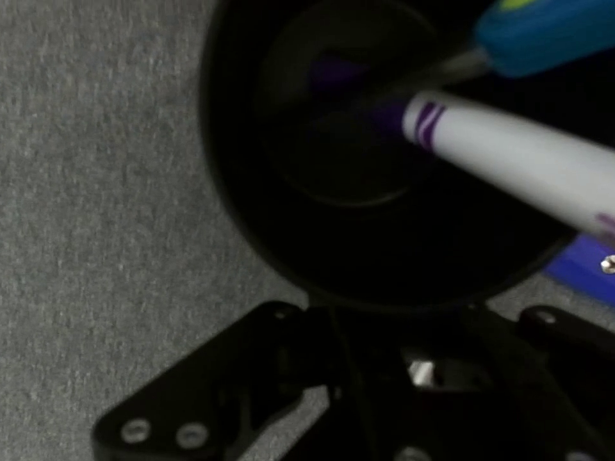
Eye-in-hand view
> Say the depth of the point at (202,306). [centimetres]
21.5 cm
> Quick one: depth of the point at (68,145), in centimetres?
19.0 cm
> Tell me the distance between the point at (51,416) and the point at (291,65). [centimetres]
20.0 cm
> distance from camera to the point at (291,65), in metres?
0.169 m
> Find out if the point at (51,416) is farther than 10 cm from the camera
yes
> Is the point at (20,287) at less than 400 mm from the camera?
yes
